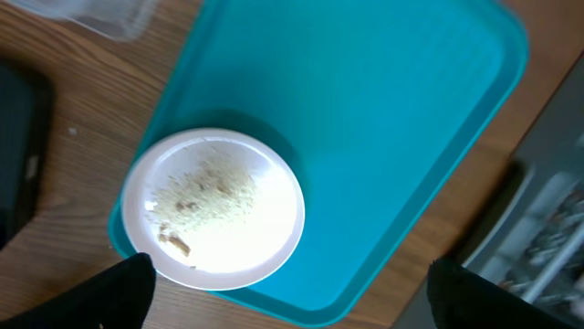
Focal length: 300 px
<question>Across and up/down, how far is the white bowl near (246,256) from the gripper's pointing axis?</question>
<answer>It's 5.2 centimetres left and 16.9 centimetres down in the gripper's frame.</answer>
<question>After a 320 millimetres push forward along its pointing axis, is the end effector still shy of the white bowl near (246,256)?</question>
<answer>no</answer>
